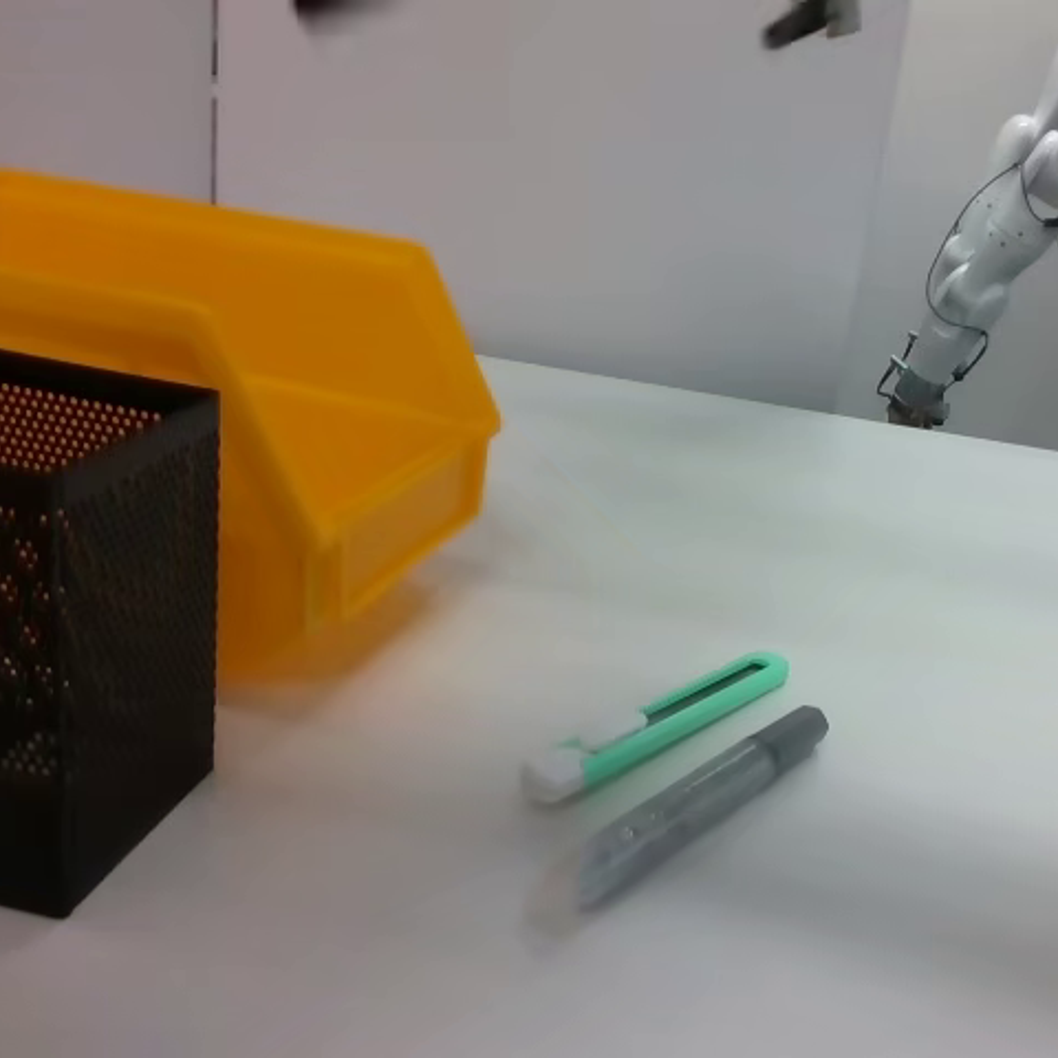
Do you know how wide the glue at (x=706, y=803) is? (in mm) 16 millimetres
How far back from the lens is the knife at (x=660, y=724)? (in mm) 402 millimetres
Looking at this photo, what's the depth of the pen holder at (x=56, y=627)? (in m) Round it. 0.28 metres
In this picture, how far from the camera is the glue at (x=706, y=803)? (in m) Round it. 0.37 metres
